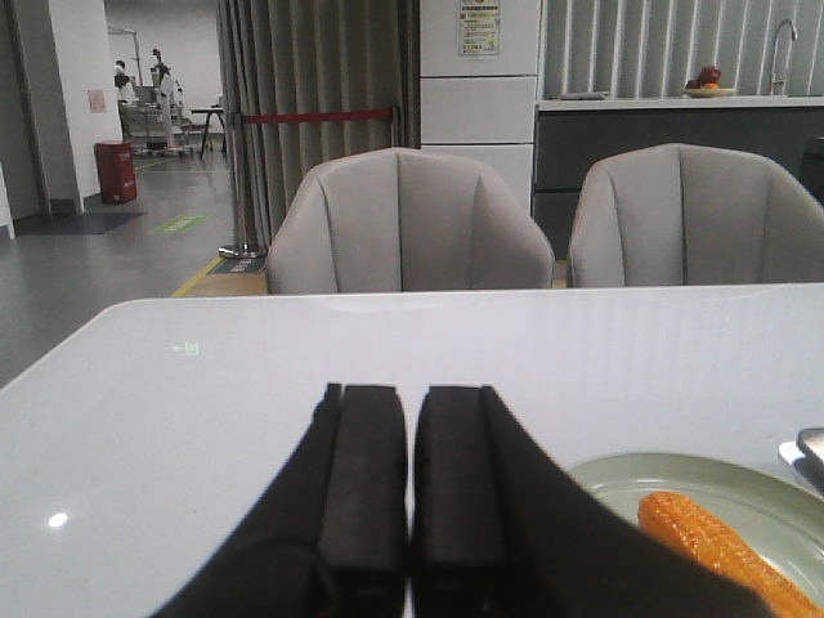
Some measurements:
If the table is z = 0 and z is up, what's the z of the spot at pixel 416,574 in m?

The spot at pixel 416,574 is 0.221 meters above the table.

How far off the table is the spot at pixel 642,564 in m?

Relative to the table, the height of the spot at pixel 642,564 is 0.230 meters.

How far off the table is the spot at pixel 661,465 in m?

Measured up from the table, the spot at pixel 661,465 is at 0.026 meters.

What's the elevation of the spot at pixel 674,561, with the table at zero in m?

Relative to the table, the height of the spot at pixel 674,561 is 0.230 meters.

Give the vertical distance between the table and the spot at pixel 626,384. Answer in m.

The spot at pixel 626,384 is 0.000 meters above the table.

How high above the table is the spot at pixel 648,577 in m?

Measured up from the table, the spot at pixel 648,577 is at 0.231 meters.

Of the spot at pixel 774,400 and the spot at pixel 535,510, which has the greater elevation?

Of the spot at pixel 774,400 and the spot at pixel 535,510, the spot at pixel 535,510 is higher.

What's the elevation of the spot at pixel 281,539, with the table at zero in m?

The spot at pixel 281,539 is 0.229 meters above the table.

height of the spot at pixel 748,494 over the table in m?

Measured up from the table, the spot at pixel 748,494 is at 0.020 meters.

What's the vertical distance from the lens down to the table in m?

The lens's height over the table is 0.279 meters.

